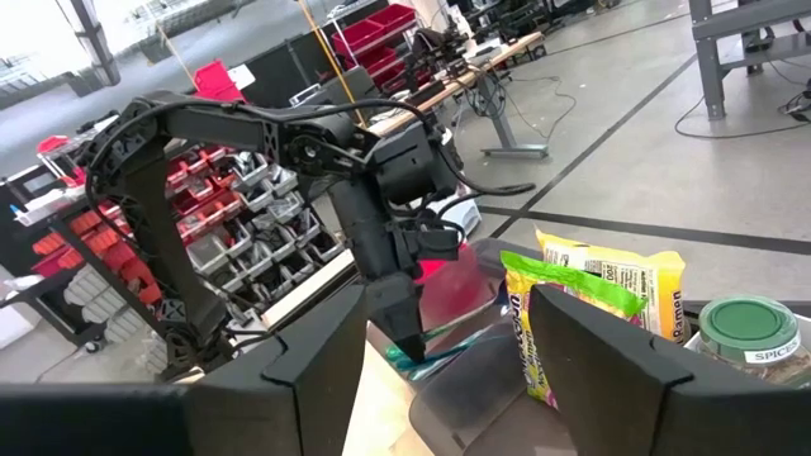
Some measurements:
Prompt: Which way is the jar at pixel (750, 333) from the hand, and how far along each of the hand's axes, in inches?
Response: 7.2 in right, 3.1 in down, 3.9 in forward.

